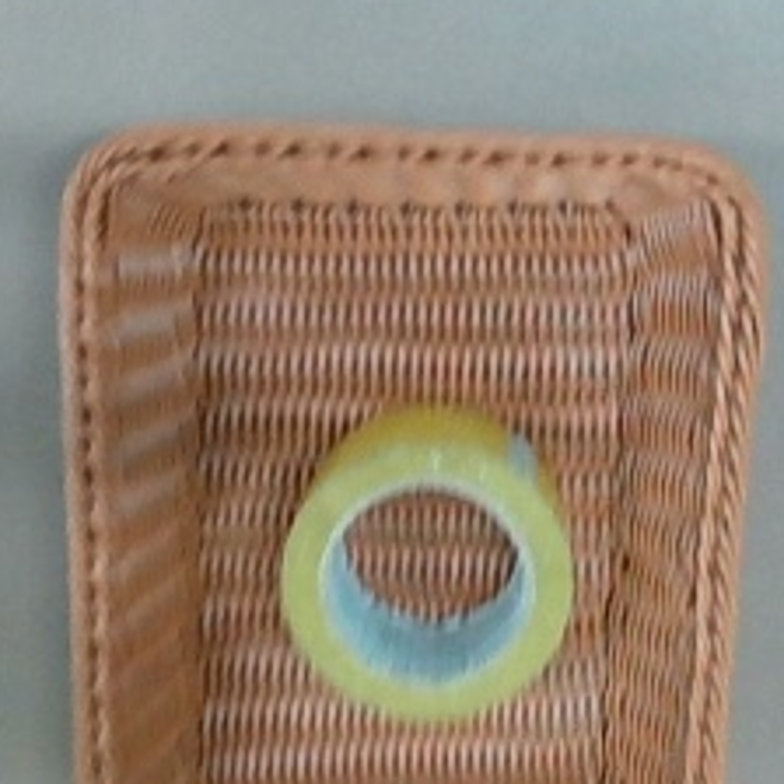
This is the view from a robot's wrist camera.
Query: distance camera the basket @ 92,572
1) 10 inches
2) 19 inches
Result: 2)
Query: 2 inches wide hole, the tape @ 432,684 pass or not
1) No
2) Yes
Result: 1)
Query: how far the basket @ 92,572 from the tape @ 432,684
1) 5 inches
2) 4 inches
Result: 1)
